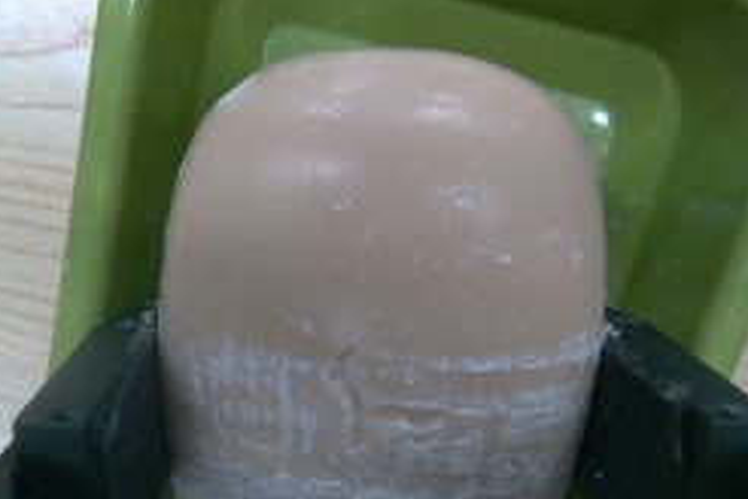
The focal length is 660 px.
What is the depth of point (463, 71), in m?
0.072
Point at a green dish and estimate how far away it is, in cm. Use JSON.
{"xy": [679, 53], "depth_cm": 10.1}
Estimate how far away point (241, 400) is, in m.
0.077
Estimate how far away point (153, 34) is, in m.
0.084
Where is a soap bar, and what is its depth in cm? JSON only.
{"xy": [384, 299], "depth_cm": 7.1}
